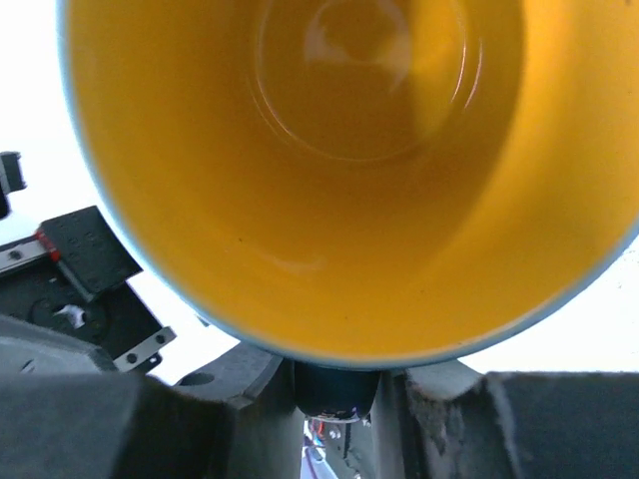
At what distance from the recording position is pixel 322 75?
0.142 meters

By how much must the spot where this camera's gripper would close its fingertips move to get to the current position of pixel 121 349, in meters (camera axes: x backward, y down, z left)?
(-0.098, 0.042, 0.118)

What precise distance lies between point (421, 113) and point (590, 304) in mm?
175

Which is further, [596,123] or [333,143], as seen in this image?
[333,143]

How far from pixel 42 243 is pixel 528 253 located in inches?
9.77

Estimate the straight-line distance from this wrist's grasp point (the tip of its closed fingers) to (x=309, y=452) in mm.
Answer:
537

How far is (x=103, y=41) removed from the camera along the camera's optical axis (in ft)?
0.271

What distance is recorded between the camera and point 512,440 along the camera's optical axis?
0.031 metres

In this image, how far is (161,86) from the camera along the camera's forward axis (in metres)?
0.100

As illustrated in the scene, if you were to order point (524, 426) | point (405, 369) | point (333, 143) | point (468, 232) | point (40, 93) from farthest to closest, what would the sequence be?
1. point (40, 93)
2. point (333, 143)
3. point (468, 232)
4. point (405, 369)
5. point (524, 426)

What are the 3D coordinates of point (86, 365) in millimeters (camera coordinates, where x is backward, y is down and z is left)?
(-147, 42, 78)

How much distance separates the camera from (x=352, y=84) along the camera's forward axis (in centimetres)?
14.3

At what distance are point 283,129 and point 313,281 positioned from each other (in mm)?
63

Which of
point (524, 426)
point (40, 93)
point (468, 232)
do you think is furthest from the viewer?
point (40, 93)

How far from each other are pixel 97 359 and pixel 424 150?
0.129 metres

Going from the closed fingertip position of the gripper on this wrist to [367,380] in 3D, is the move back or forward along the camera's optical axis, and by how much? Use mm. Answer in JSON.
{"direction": "back", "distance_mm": 42}

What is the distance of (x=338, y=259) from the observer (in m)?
0.106

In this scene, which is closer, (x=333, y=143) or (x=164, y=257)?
(x=164, y=257)

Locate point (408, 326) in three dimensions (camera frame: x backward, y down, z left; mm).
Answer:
(-83, 17, -17)

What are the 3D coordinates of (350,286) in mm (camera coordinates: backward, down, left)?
(-98, 11, -7)

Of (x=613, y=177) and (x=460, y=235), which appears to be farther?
(x=460, y=235)

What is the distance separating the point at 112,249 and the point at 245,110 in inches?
6.66

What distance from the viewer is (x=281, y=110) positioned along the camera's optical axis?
14.1 cm

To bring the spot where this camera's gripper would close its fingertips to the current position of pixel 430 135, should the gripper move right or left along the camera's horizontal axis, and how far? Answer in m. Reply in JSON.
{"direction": "right", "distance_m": 0.030}

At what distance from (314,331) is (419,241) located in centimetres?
4.1

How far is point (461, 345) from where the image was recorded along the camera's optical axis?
0.074m

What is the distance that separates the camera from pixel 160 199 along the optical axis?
0.088 meters
